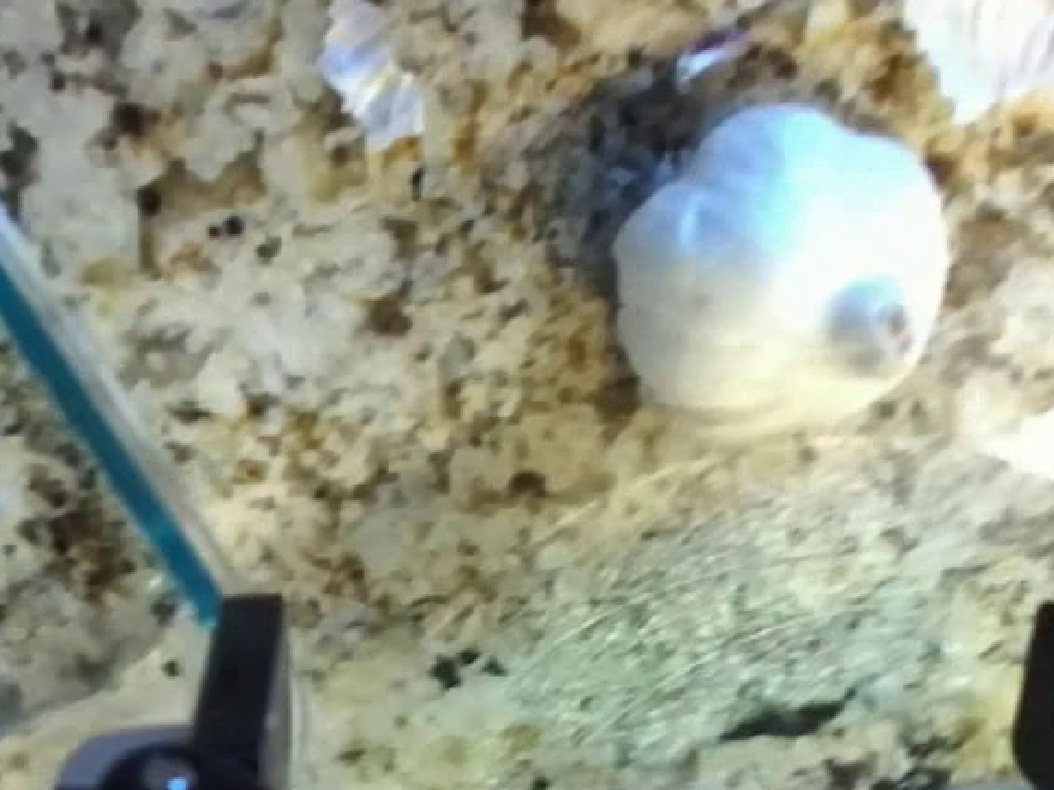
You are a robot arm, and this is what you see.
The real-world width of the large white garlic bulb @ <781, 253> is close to 6 centimeters.
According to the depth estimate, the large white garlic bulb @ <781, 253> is 23 centimeters from the camera.
